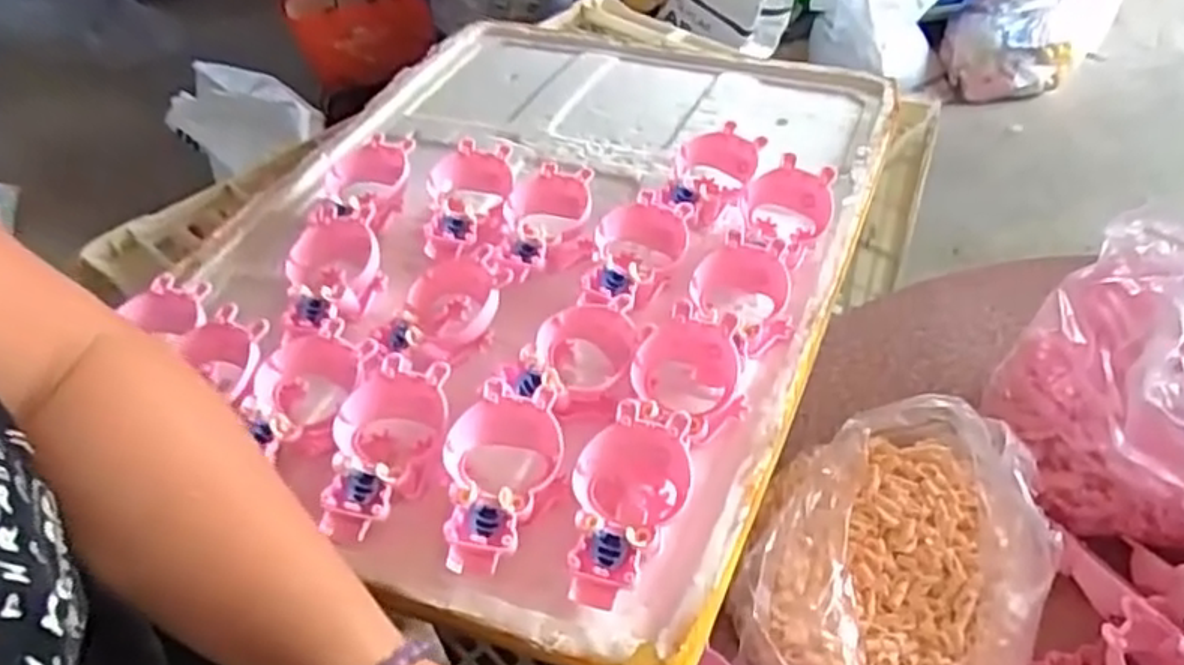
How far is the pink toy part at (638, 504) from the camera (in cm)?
43.5
